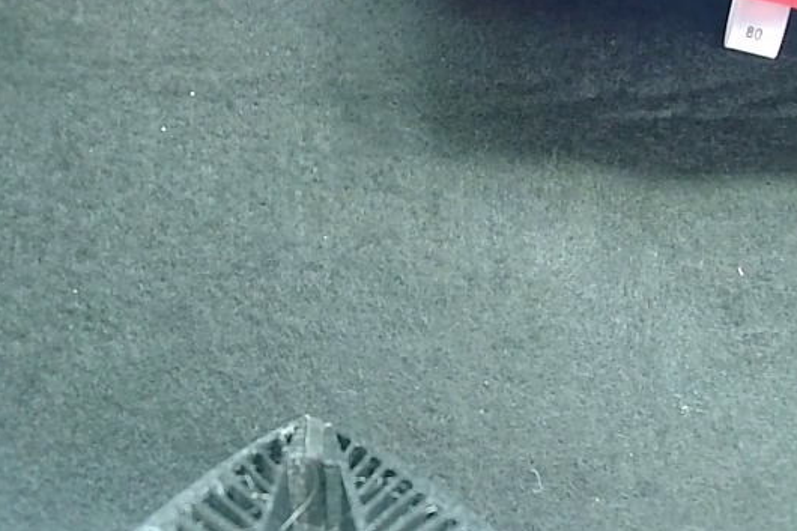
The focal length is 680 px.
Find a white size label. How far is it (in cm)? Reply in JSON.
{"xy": [748, 30], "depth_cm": 17.7}
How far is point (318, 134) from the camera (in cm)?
17.0
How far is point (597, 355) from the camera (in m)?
0.158
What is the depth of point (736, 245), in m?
0.165
